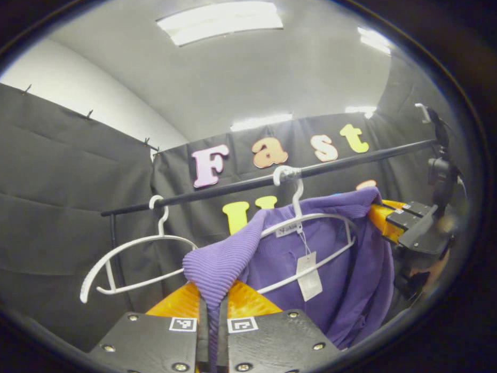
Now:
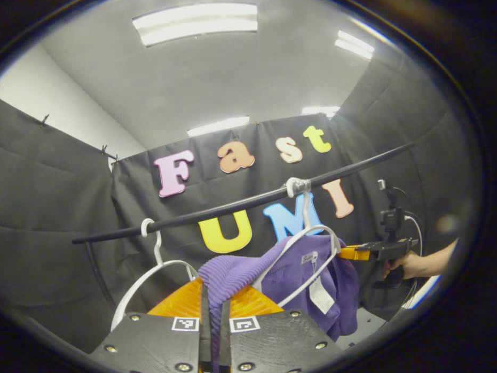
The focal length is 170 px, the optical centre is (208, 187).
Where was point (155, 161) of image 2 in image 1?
[193, 153]
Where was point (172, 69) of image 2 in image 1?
[210, 66]
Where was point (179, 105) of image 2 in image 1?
[222, 101]
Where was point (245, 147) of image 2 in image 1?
[279, 144]
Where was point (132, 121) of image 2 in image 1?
[176, 116]
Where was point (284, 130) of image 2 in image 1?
[320, 128]
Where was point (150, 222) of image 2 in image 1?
[159, 198]
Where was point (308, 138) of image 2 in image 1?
[345, 136]
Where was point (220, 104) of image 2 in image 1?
[262, 101]
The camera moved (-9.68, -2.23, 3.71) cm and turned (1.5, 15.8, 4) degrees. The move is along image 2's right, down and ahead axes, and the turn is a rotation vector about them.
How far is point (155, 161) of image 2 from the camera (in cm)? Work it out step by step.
In image 1: (193, 153)
Lens distortion: too large to triangulate
Depth by eye: about 117.0 cm
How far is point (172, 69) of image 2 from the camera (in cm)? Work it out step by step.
In image 1: (210, 66)
Lens distortion: too large to triangulate
Depth by eye: about 151.4 cm
